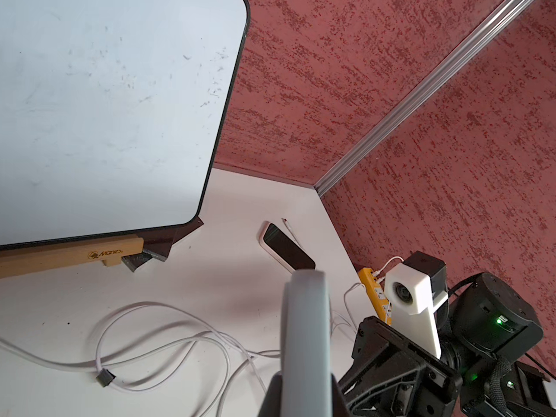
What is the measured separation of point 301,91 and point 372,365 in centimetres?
53.2

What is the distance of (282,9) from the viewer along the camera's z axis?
47.5 cm

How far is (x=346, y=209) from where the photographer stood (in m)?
0.93

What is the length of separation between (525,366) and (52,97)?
546 millimetres

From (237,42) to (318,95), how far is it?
1.054 ft

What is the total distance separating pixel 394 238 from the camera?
2.657 feet

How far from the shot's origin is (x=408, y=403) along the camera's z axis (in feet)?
0.78

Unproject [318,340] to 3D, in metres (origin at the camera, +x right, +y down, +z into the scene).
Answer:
(0.010, 0.031, 0.071)

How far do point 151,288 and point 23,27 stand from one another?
295 mm

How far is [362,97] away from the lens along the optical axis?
28.47 inches

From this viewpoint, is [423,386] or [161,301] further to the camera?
[161,301]

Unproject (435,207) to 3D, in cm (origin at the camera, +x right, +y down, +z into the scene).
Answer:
(42.1, -0.2, 73.8)

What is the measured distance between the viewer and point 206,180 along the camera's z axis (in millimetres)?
445

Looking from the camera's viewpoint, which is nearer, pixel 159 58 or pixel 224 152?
pixel 159 58

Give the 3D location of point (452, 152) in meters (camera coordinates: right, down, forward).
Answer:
(0.455, -0.136, 0.723)

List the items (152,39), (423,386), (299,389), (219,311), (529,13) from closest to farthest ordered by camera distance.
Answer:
(299,389) < (423,386) < (152,39) < (219,311) < (529,13)

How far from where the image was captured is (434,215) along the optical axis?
73.9 centimetres

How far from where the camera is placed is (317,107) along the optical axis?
69.2cm

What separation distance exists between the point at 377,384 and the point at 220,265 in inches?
13.80

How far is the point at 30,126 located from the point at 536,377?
0.56 meters

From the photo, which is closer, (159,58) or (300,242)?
(159,58)

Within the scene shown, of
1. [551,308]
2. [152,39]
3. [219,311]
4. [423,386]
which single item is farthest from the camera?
[551,308]

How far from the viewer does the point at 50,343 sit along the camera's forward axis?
1.062 feet
